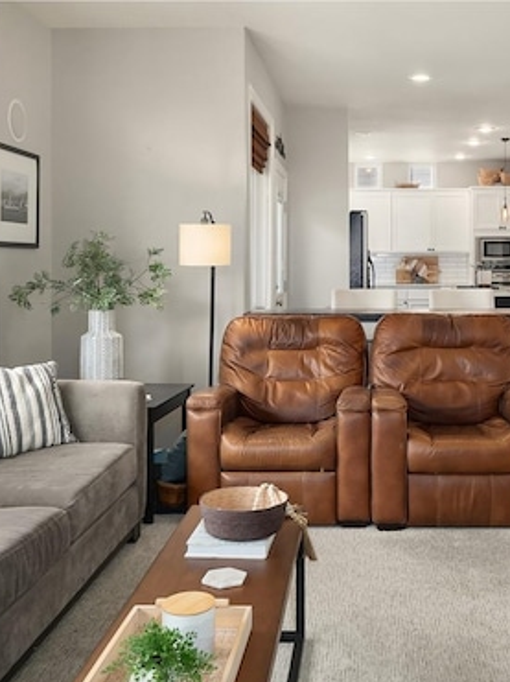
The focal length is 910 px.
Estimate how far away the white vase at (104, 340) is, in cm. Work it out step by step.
Opposite edges: (102, 310), (101, 380)
True size ≈ 36.8 cm
Size in the image = √((102 − 101)² + (380 − 310)²) = 70 px
Distance = focal length × true size ÷ size in the image = 910 × 36.8 ÷ 70 = 478.4 cm
